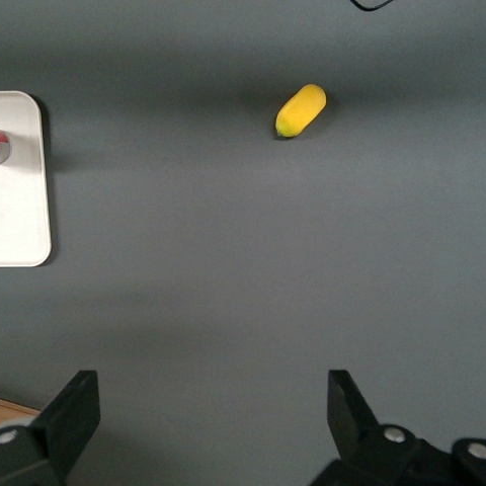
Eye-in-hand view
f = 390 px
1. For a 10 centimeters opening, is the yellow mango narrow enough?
yes
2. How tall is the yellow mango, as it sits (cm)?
around 5.0 centimeters
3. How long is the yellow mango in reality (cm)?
around 8.3 centimeters
